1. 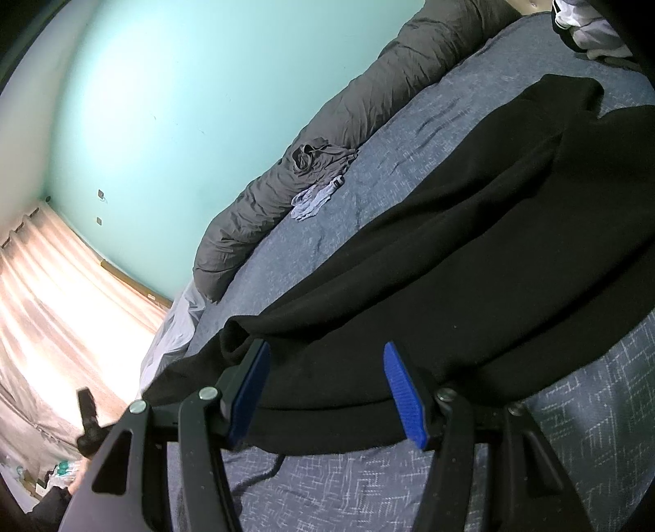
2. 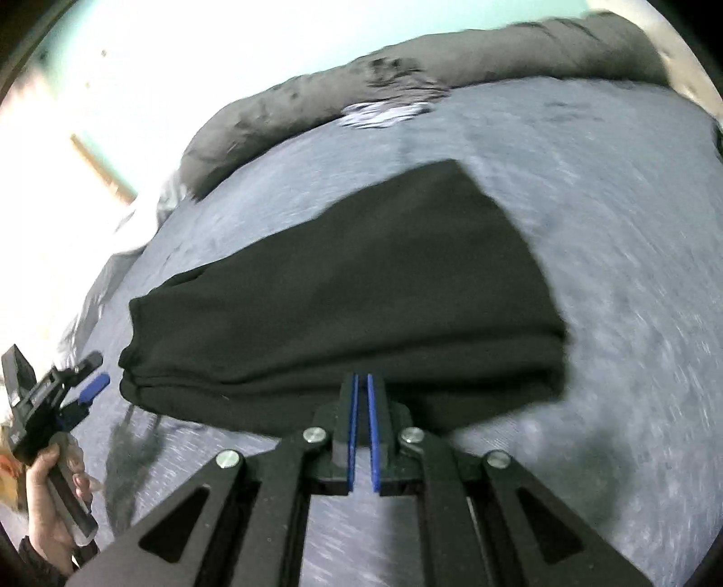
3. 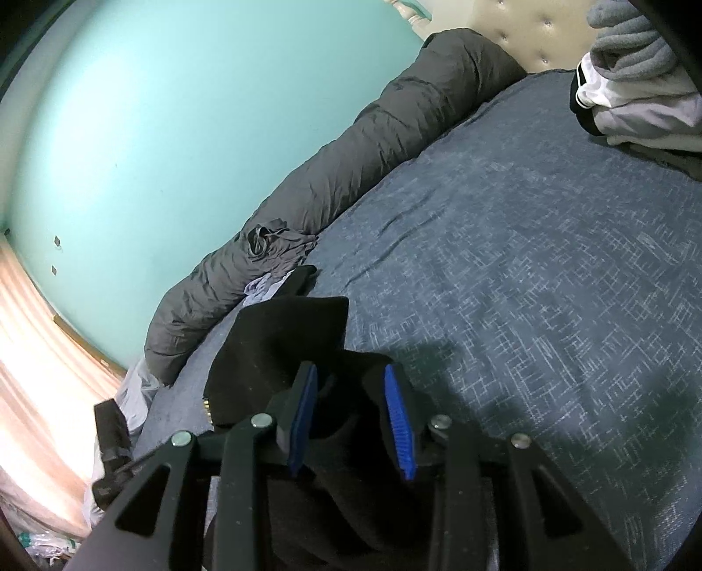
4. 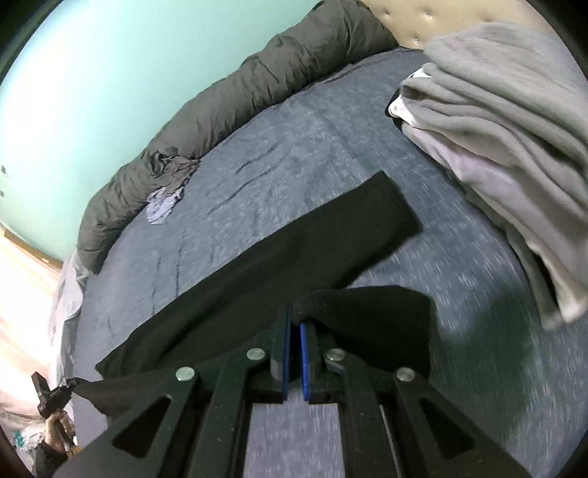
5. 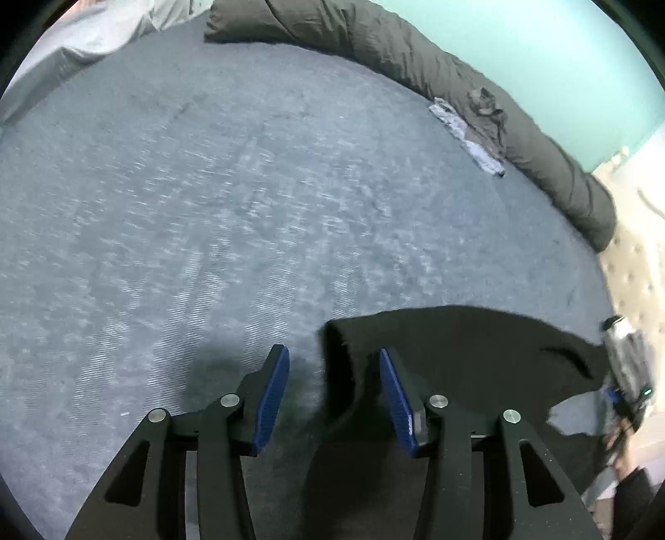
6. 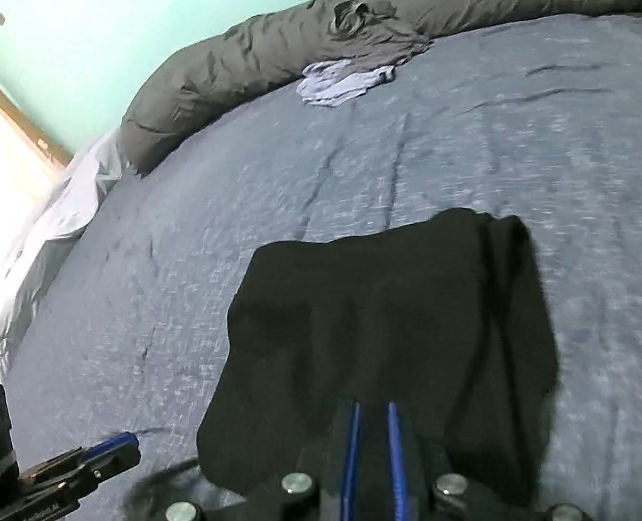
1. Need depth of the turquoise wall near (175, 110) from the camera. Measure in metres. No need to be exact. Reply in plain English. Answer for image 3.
0.75 m.
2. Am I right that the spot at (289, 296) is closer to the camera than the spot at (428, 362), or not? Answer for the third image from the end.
no
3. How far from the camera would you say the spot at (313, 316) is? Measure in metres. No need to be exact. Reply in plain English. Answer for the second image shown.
Around 0.18 m.
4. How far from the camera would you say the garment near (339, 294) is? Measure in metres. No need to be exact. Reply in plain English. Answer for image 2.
It's roughly 0.18 m from the lens.
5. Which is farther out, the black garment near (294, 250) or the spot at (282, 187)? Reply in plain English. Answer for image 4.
The more distant is the spot at (282, 187).
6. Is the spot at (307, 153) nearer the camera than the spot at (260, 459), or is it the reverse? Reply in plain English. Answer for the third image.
I'd say the spot at (260, 459).
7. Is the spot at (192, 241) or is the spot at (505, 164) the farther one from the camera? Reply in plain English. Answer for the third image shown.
The spot at (192, 241) is further.
